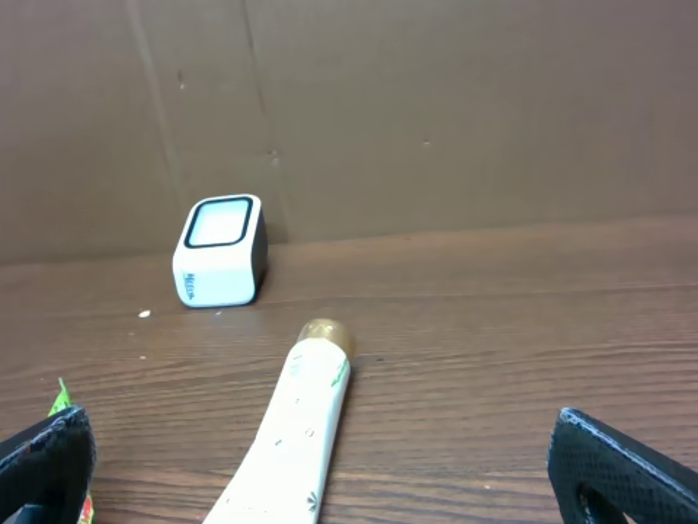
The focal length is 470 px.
The forward offset of the white barcode scanner seen at column 218, row 251 from the gripper's fingertips along the gripper's axis is 0.391 m.
The distance separating the white tube seen at column 298, row 428 from the fingertips is 0.218 m.
